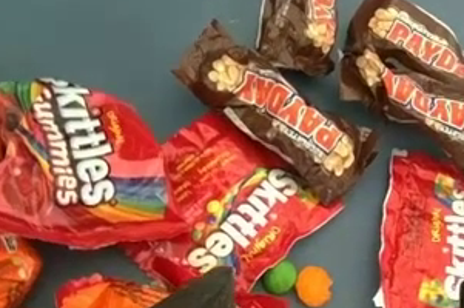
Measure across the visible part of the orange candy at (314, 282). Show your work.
Actual size: about 1.6 cm
Endpoints: (314, 267), (314, 307)
Size in the image = 307 - 267 = 40 px
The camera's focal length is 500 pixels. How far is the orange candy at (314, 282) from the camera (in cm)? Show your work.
Depth = focal length * actual size / size in the image = 500 * 1.6 / 40 = 20.0 cm
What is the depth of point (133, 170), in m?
0.185
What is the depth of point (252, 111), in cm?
21.7
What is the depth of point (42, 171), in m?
0.173
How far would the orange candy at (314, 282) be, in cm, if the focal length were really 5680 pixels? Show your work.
Depth = focal length * actual size / size in the image = 5680 * 1.6 / 40 = 227.2 cm
